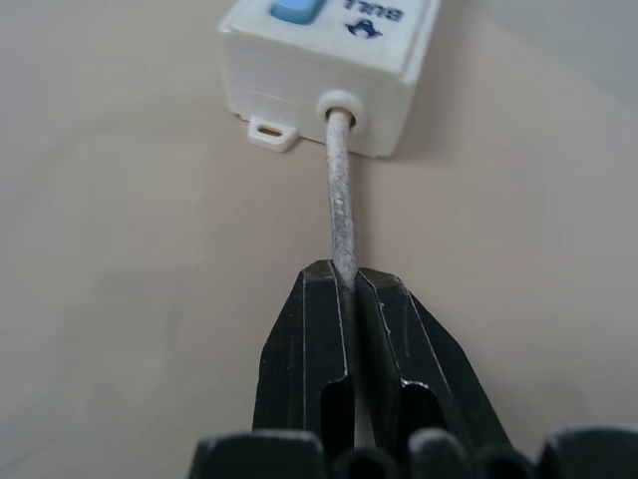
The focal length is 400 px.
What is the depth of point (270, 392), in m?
0.060
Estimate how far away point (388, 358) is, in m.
0.065
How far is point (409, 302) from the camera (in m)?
0.074
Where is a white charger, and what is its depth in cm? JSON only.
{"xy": [304, 59], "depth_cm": 12.2}
